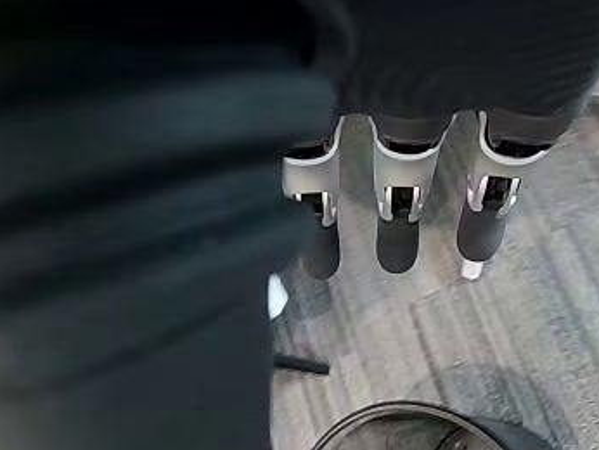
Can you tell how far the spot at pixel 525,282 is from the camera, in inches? Roughly 23.1 in
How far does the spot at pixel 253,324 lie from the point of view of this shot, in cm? Roughly 6.1 cm
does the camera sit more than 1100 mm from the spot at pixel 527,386 No
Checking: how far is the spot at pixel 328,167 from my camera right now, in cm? Roughly 13.3 cm
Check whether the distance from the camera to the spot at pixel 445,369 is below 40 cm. No
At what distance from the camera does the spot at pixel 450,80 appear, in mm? Roughly 73 mm
